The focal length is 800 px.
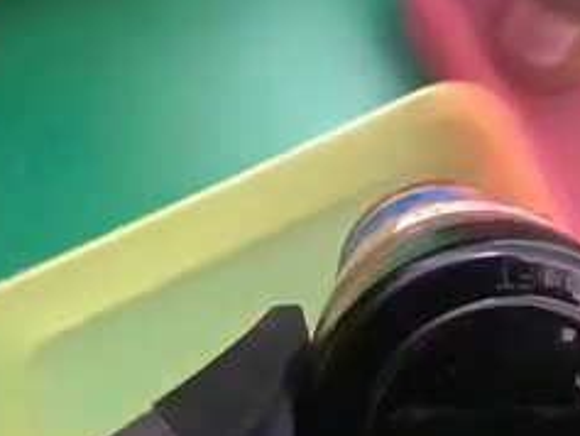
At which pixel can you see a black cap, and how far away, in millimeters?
(500, 424), 80 millimeters

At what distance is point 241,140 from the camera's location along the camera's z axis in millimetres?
307

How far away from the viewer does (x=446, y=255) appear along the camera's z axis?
0.083 metres

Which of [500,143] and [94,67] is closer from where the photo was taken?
[500,143]

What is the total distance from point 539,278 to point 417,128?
7.15 inches

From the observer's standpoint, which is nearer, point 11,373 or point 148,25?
point 11,373

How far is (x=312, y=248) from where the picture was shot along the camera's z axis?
0.965 ft

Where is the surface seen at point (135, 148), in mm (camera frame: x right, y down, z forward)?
(-56, -26, 310)

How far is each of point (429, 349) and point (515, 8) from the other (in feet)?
0.678

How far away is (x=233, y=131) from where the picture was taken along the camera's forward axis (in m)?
0.308

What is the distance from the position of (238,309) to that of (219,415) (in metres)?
0.218

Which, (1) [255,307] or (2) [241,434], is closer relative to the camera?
(2) [241,434]

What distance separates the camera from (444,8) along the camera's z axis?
24.4 centimetres

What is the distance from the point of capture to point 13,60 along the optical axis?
1.050ft

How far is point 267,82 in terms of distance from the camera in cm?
31.1

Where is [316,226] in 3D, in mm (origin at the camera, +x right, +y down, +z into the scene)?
(11, 3, 295)

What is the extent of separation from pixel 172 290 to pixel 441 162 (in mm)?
107

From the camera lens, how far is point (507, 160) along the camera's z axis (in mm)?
232
